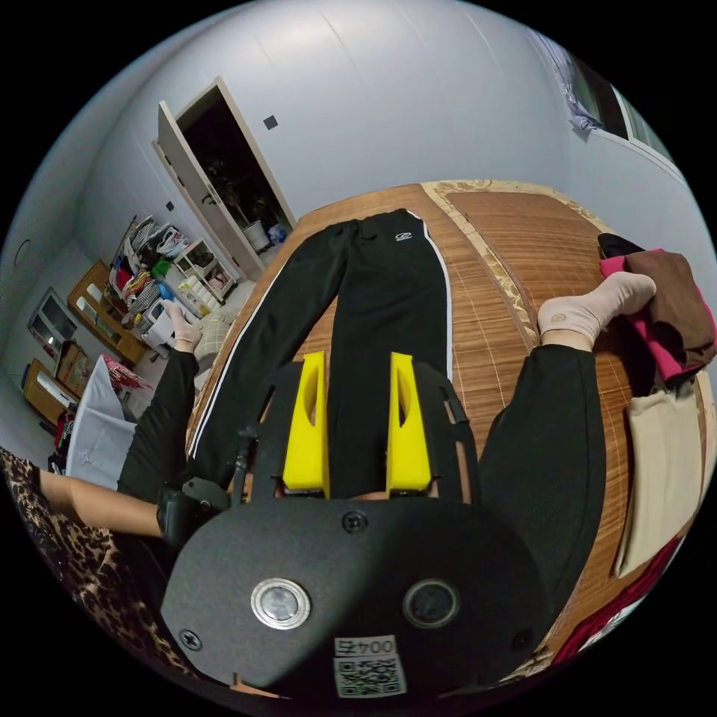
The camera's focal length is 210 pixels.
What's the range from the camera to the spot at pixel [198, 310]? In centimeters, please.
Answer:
203.8
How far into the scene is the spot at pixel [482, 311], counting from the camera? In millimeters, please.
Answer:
371
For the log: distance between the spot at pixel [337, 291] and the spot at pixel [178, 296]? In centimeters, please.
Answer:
252.3
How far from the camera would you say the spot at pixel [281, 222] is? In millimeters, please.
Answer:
2817
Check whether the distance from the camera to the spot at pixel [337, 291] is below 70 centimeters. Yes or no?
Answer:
yes
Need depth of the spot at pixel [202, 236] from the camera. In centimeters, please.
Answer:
176.9
